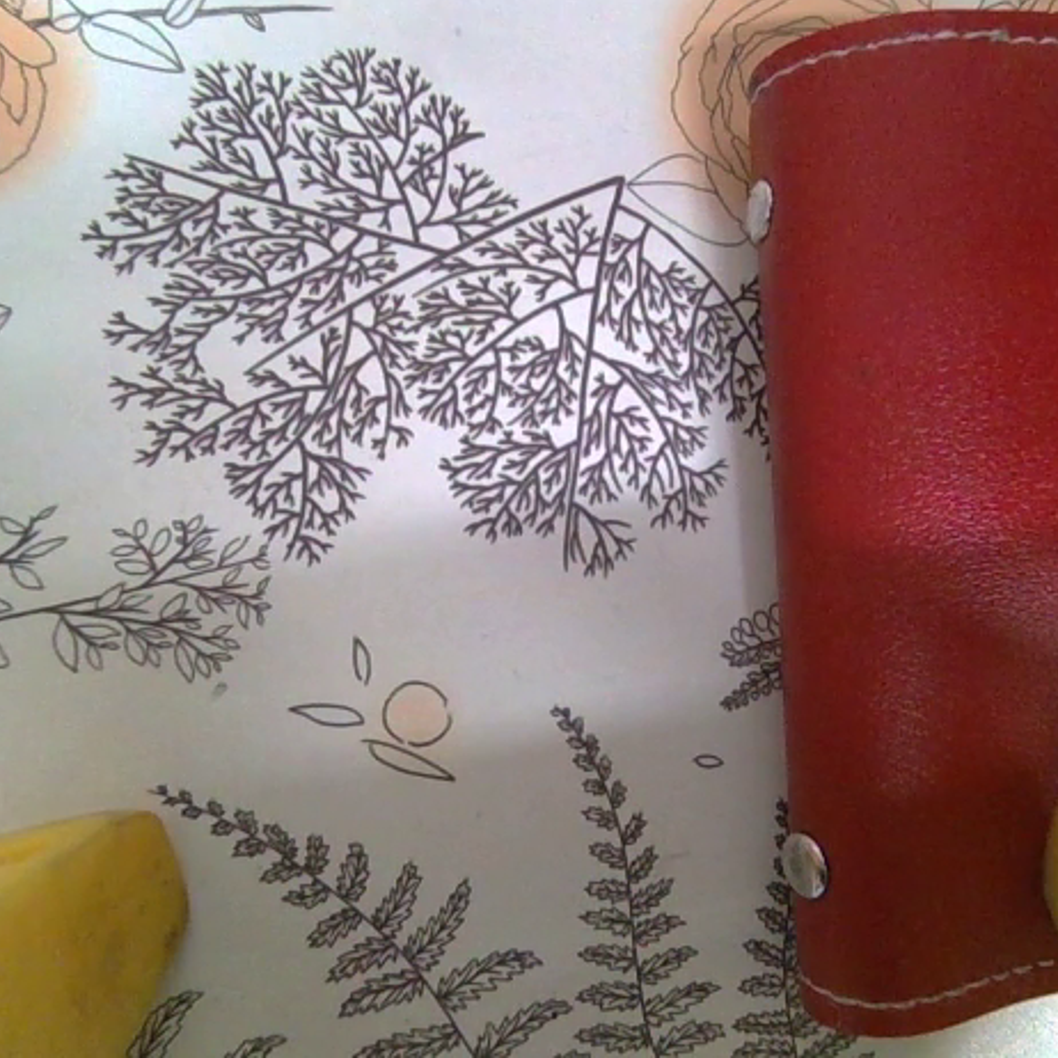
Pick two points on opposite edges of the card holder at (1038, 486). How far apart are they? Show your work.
Physical size ≈ 10.2 cm
Opposite edges: (1030, 14), (1030, 995)
Apparent size = 995 - 14 = 981 px
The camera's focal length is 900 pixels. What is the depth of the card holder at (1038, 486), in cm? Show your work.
Distance from the camera = focal length · physical size / apparent size = 900 · 10.2 / 981 = 9.4 cm
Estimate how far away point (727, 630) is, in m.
0.105
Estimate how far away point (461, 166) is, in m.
0.107
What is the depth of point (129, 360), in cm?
9.9
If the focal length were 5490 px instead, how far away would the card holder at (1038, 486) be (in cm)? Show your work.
Distance from the camera = focal length · physical size / apparent size = 5490 · 10.2 / 981 = 57.1 cm
